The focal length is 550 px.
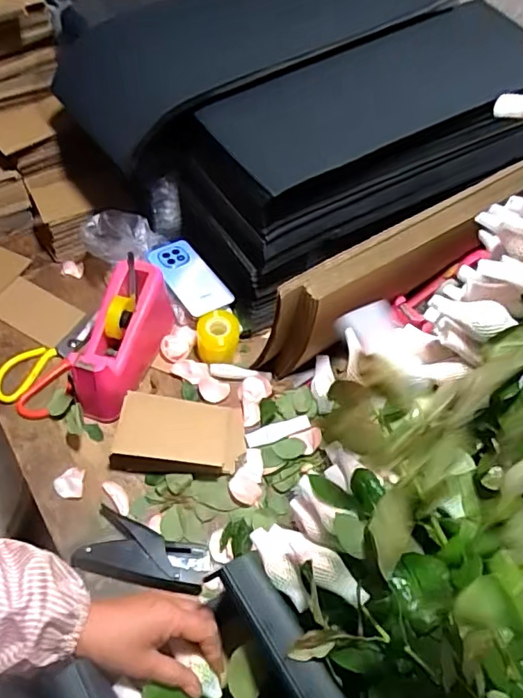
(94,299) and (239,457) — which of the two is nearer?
(239,457)

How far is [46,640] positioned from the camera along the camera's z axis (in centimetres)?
43.8

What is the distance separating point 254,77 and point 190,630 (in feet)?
2.093

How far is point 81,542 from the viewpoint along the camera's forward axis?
24.66 inches

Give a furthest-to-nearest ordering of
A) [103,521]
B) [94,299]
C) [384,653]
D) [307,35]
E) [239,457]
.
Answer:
1. [307,35]
2. [94,299]
3. [239,457]
4. [103,521]
5. [384,653]

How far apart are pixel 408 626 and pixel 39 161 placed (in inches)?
31.01

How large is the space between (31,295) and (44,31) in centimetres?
37.9

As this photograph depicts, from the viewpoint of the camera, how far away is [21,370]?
2.472ft

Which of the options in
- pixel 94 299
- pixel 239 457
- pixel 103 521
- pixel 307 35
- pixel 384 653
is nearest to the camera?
pixel 384 653

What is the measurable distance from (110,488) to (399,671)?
1.264ft

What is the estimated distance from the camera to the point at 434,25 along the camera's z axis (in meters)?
0.890

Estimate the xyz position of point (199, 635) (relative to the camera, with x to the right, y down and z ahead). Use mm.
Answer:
(-59, 267, 488)

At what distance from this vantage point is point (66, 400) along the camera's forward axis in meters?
0.723

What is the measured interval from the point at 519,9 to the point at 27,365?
3.057 ft

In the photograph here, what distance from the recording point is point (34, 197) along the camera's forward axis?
2.898 ft

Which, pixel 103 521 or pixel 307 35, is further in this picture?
pixel 307 35

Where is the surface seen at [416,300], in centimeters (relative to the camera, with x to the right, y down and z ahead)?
(22.3, -6.6, 81.6)

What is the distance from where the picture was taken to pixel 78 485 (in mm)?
668

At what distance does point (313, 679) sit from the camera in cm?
42.7

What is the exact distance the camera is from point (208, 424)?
28.16 inches

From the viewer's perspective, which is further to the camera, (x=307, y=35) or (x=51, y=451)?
(x=307, y=35)

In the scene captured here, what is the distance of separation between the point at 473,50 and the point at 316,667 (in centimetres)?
94.4

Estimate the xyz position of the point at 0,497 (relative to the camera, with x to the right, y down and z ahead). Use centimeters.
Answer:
(-55.9, 31.9, 111.4)
